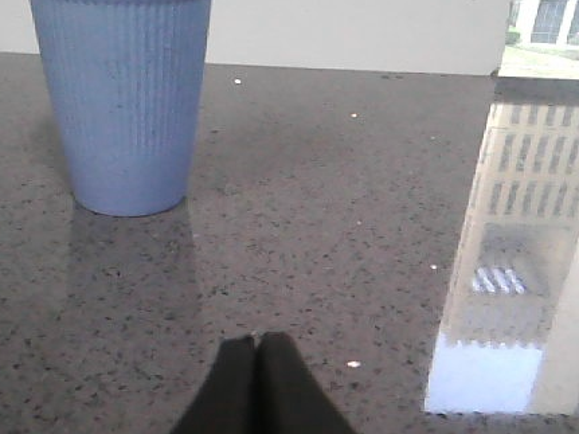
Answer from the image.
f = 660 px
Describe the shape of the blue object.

Round, tapering towards the base

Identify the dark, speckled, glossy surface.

It looks like a polished stone countertop.

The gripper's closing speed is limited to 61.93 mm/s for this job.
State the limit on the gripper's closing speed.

61.93 mm/s

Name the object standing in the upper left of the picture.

It looks like a cup or a pot.

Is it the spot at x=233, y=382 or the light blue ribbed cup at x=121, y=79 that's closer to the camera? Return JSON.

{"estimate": "spot at x=233, y=382"}

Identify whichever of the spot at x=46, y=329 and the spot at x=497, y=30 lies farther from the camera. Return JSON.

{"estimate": "spot at x=497, y=30"}

